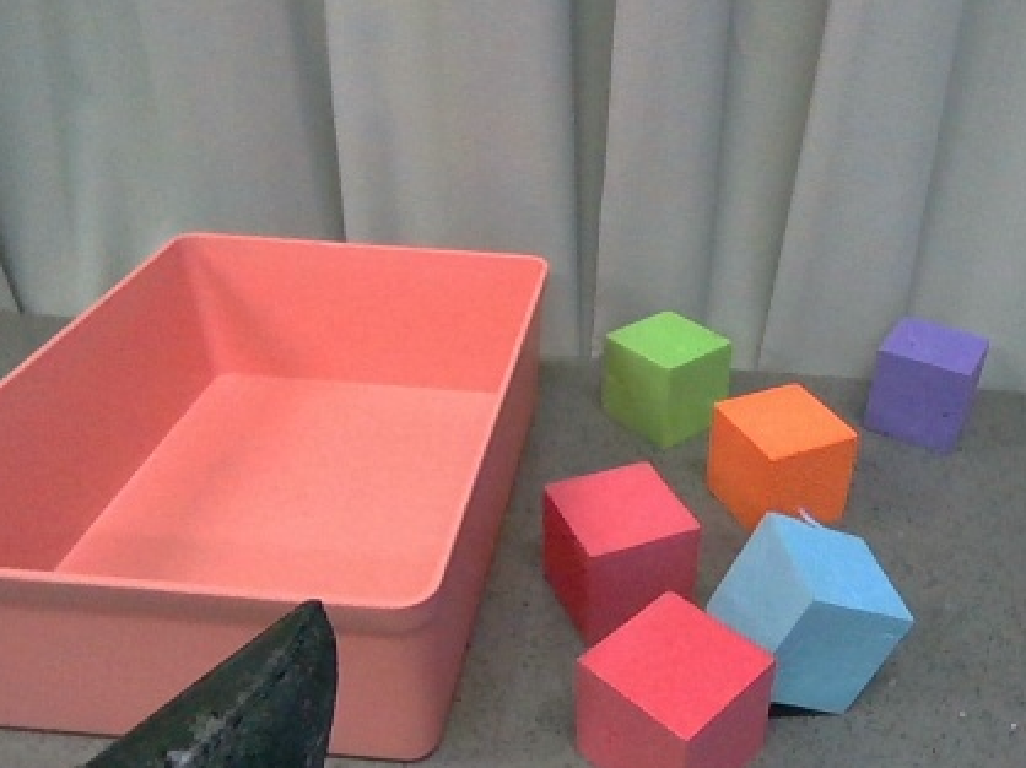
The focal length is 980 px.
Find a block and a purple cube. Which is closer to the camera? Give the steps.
Block: at (673, 690), depth ≈ 38.9 cm
Purple cube: at (929, 361), depth ≈ 62.5 cm
Compare the depths: 38.9 < 62.5
Closer: block
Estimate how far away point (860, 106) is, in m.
0.613
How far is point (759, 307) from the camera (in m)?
0.724
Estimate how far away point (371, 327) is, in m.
0.653
